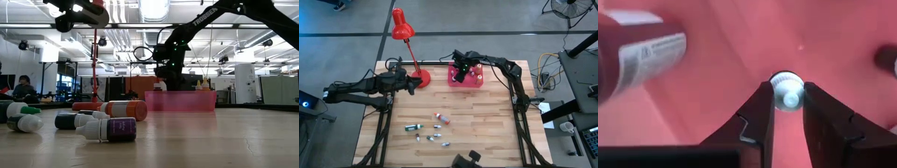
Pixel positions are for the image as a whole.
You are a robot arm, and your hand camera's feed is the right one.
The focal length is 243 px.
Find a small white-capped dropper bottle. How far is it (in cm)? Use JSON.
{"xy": [786, 89], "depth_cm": 10.2}
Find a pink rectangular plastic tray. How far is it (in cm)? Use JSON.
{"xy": [718, 10], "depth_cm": 14.5}
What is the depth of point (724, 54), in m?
0.149
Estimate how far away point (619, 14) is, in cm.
9.9
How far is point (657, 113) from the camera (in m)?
0.155
